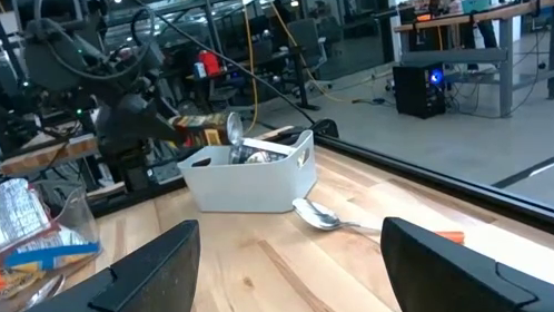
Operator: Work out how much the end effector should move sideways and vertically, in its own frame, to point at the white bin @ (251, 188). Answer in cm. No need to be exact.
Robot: left: 3 centimeters, then down: 14 centimeters
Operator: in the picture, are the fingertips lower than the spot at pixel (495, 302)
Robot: no
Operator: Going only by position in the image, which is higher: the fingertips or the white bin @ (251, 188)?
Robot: the white bin @ (251, 188)
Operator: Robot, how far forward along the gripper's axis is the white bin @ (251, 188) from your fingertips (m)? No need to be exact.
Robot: 0.38 meters
